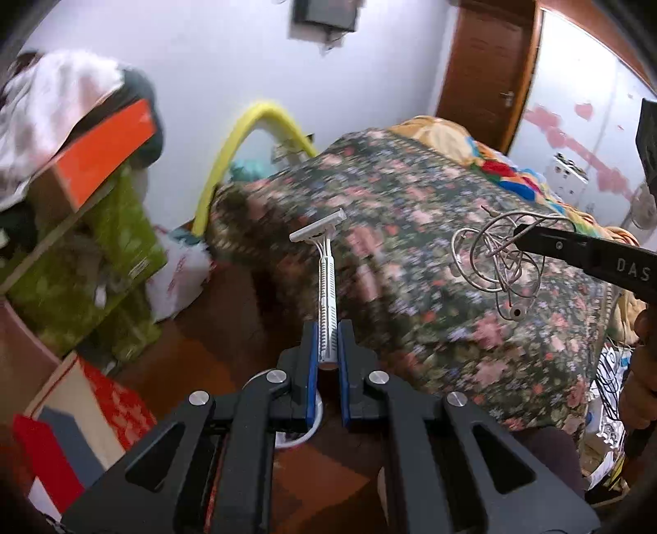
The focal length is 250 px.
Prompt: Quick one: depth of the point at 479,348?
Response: About 33.8 cm.

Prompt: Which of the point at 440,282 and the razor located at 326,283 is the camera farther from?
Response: The point at 440,282.

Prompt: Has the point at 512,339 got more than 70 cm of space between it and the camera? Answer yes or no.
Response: No.

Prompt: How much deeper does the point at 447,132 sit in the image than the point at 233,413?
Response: About 68.4 cm.

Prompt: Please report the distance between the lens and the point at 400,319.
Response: About 36.6 cm.

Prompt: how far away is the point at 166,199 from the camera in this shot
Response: About 84.3 cm.

